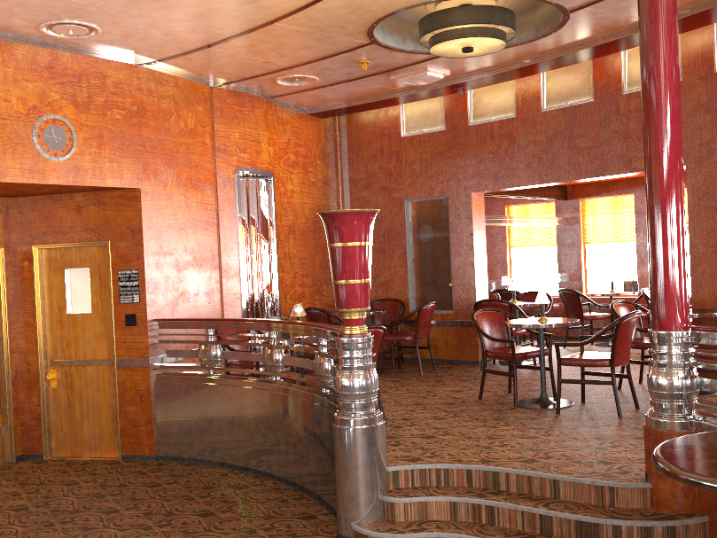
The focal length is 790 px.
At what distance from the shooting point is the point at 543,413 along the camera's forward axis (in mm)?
6376

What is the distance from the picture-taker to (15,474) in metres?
6.85

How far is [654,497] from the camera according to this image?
433 centimetres

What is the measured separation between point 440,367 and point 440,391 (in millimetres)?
1649

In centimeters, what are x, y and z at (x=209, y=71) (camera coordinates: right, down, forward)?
(-144, -191, 761)

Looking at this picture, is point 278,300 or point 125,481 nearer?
point 125,481

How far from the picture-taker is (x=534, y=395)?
23.5ft

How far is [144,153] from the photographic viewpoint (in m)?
7.12

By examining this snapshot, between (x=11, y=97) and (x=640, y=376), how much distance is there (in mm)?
6075

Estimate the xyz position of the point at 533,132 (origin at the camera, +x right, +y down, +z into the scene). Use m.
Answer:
(1.94, -1.51, 8.66)

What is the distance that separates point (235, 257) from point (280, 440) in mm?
2599

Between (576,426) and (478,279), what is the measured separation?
3670 millimetres

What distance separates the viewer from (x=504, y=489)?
480 centimetres

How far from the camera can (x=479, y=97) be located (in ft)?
30.2

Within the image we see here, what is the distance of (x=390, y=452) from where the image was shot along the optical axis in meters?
5.35

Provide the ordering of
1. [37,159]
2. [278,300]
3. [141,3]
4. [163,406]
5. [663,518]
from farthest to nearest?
[278,300]
[163,406]
[37,159]
[141,3]
[663,518]

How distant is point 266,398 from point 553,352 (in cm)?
507

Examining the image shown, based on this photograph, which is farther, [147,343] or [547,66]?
[547,66]

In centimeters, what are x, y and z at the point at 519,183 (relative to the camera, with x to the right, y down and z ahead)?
(182, -97, 883)

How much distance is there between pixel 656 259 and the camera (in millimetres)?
4315

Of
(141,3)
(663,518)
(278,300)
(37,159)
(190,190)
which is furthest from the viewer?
(278,300)

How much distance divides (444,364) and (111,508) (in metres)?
4.76

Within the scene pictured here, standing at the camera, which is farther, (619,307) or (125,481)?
(619,307)
